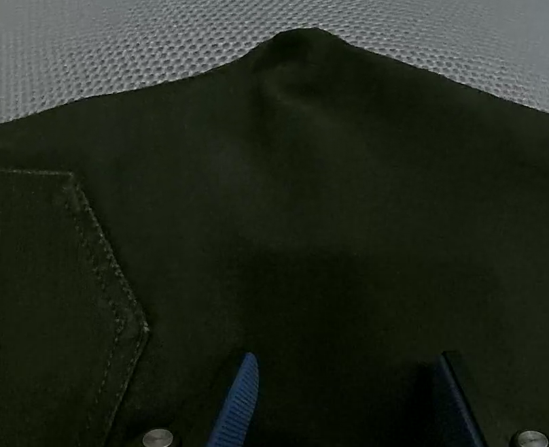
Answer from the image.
Could you estimate how far the black pants at pixel (341, 224) is from the camera, in inches?
5.4
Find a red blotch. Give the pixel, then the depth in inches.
Red blotch not visible.
What distance is pixel (346, 260) from the camera at, in inches?
5.2
